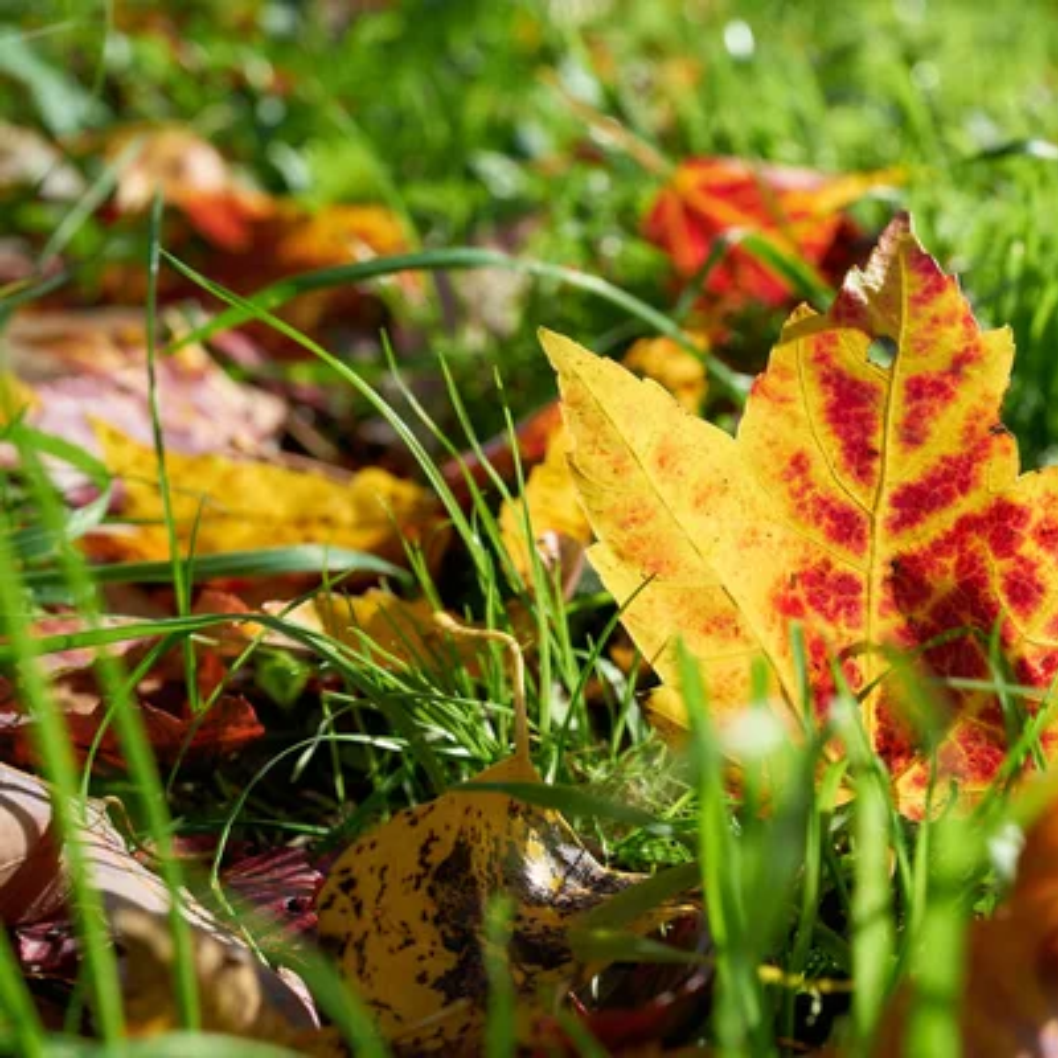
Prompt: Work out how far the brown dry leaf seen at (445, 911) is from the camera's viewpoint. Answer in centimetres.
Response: 27.1 cm

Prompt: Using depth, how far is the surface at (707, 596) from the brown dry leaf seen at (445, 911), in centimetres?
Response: 4.8 cm

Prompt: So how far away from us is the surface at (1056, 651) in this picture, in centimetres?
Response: 28.3 cm

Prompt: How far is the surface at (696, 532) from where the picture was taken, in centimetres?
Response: 28.1 cm

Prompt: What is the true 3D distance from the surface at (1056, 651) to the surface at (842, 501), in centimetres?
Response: 3.2 cm

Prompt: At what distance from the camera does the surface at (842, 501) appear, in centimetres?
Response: 28.5 cm

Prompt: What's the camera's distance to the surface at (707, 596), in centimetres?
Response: 28.3 cm

